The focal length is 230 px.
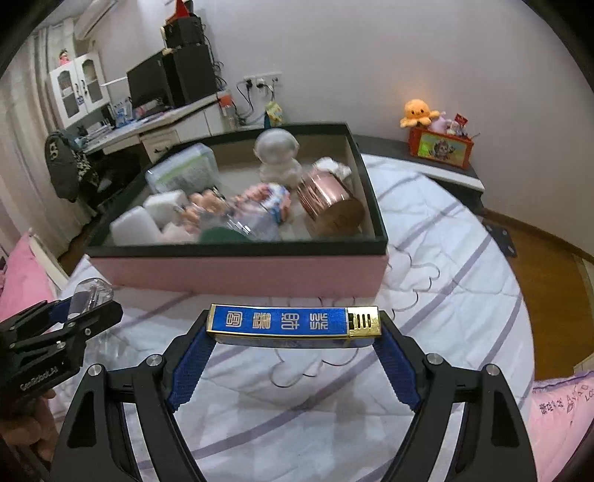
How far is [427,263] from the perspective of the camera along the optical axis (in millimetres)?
175

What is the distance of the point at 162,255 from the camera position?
5.89 inches

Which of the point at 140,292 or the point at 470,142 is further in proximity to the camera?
the point at 470,142

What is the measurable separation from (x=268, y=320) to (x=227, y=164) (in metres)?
0.300

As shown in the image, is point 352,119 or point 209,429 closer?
point 209,429

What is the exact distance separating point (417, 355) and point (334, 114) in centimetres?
134.8

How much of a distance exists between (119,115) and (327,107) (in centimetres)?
191.7

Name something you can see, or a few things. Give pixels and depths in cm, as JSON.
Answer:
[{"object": "white striped cover", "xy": [446, 282], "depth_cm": 16.0}, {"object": "rose-gold tin", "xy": [330, 200], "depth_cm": 17.4}, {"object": "orange plush", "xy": [420, 111], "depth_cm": 79.1}]

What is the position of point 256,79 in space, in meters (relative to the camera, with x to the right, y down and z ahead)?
(-0.213, -1.034, 1.054)

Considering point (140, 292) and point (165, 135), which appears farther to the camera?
point (165, 135)

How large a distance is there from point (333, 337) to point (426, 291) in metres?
0.109

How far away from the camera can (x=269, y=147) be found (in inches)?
9.09

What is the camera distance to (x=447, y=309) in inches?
5.70

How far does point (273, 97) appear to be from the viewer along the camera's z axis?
1112mm

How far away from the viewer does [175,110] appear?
92.3 centimetres

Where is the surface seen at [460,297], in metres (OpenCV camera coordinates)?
(0.136, 0.035, 0.148)

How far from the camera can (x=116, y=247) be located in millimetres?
153

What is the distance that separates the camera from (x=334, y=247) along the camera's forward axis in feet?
0.427
